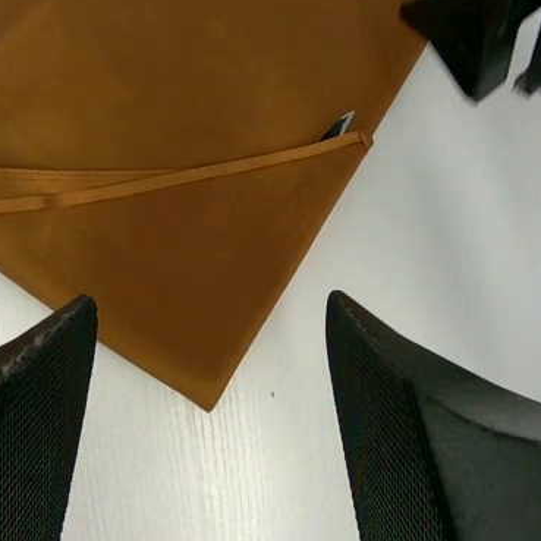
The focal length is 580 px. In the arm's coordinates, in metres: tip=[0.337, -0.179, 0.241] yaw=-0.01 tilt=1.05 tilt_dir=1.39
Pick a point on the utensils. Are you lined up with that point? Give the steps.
Utensils: at (339, 126)
Where the gripper would land if lowered vertically: (105, 307)
Gap right in the image ≈ 0.168 m
Gap up in the image ≈ 0.133 m
Image right, in the arm's axes = (cos(yaw), sin(yaw)) = (cos(-0.01), sin(-0.01)) = (1.000, -0.010)
Image up, in the arm's axes = (-sin(yaw), cos(yaw)) = (0.010, 1.000)
Move = gap right * image right + gap up * image up = 0.168 * (1.000, -0.010) + 0.133 * (0.010, 1.000) = (0.169, 0.131) m
Target = tip + move = (0.337, -0.179) + (0.169, 0.131) = (0.506, -0.048) m
Length of the move = sqrt(0.169^2 + 0.131^2) = 0.214 m
Lined up (within 0.02 m)? 0.214 >= 0.02, so no
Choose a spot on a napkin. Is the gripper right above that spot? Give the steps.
Napkin: at (145, 65)
Where the gripper would land if lowered vertically: (105, 307)
Gap right in the image ≈ 0.022 m
Gap up in the image ≈ 0.162 m
Image right, in the arm's axes = (cos(yaw), sin(yaw)) = (cos(-0.01), sin(-0.01)) = (1.000, -0.010)
Image up, in the arm's axes = (-sin(yaw), cos(yaw)) = (0.010, 1.000)
Move = gap right * image right + gap up * image up = 0.022 * (1.000, -0.010) + 0.162 * (0.010, 1.000) = (0.024, 0.162) m
Target = tip + move = (0.337, -0.179) + (0.024, 0.162) = (0.361, -0.017) m
Length of the move = sqrt(0.024^2 + 0.162^2) = 0.164 m
Lined up (within 0.02 m)? 0.164 >= 0.02, so no
